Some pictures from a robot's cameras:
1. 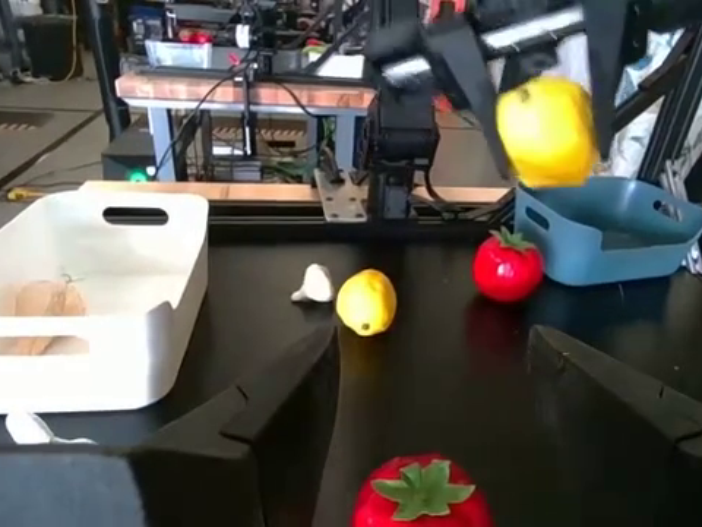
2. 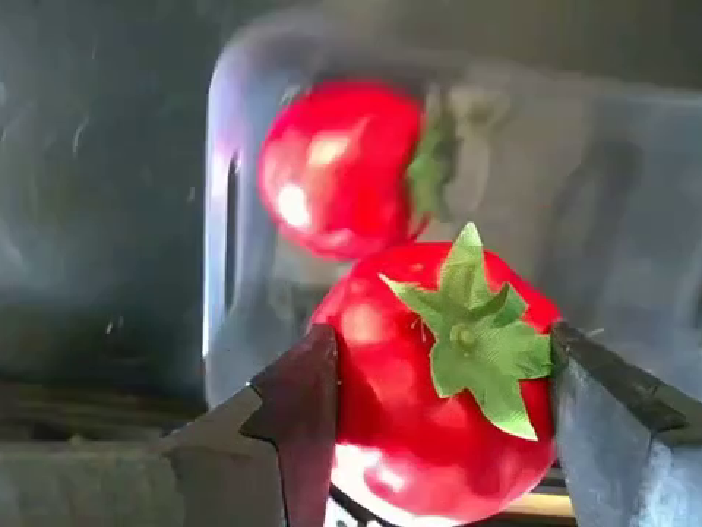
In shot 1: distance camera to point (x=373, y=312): 16 in
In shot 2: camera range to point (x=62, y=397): 10 in
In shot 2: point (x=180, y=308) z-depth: 10 in
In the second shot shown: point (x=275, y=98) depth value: 8 in
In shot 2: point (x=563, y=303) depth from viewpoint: 10 in
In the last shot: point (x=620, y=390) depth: 3 in
